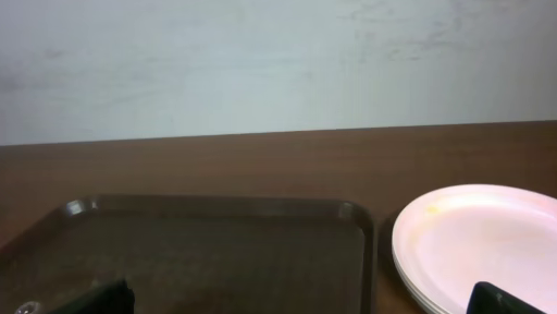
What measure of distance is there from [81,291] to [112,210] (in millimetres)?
144

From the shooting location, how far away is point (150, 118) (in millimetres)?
681

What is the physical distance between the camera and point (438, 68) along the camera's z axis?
21.42 inches

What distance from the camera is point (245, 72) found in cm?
60.5

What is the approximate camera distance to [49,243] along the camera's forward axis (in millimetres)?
431

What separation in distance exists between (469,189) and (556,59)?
31.2 centimetres

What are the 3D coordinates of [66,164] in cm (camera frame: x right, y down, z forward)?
(-37.3, 1.3, 64.2)

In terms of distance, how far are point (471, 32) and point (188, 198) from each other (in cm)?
47.0

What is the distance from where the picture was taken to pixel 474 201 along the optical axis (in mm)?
361

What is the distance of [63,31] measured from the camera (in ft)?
2.07

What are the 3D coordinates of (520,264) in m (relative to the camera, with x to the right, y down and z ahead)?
(0.214, 0.095, 0.295)

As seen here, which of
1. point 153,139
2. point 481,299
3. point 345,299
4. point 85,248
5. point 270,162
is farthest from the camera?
point 153,139

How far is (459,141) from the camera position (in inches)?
20.49

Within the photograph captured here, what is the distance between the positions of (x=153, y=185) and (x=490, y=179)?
45.7 cm

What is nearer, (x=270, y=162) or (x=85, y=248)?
(x=85, y=248)

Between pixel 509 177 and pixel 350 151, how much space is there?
0.705 ft

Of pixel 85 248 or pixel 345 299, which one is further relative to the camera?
pixel 85 248

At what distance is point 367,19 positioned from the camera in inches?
20.92

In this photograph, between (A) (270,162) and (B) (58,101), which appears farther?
(B) (58,101)

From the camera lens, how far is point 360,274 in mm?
317

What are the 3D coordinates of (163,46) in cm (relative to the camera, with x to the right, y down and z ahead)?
(-19.2, -18.5, 61.0)

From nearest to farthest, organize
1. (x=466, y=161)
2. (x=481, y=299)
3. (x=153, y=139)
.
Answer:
(x=481, y=299), (x=466, y=161), (x=153, y=139)

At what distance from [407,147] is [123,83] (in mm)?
507
